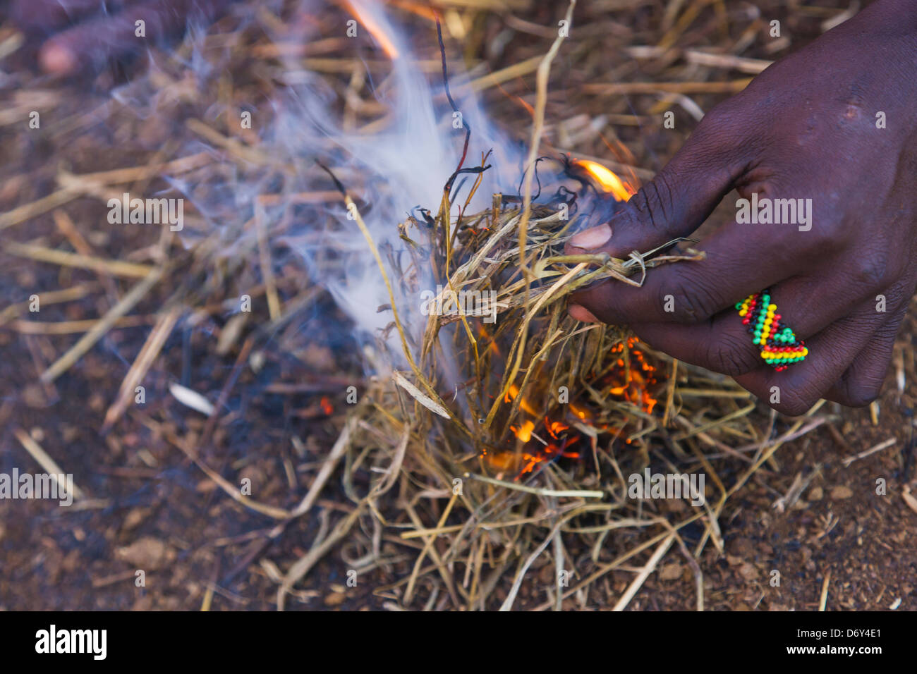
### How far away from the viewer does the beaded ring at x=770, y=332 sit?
27.1 centimetres

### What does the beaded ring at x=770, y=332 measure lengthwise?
2.1 centimetres

